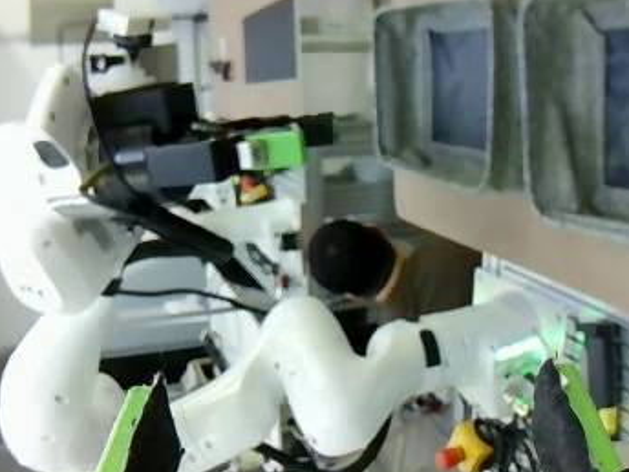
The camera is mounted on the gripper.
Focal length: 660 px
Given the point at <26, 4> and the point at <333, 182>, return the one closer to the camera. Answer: The point at <333, 182>
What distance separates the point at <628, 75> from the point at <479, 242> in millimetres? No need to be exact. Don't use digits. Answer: Three hundred forty-four millimetres
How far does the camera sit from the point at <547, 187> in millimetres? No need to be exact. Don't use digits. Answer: Six hundred thirty-two millimetres
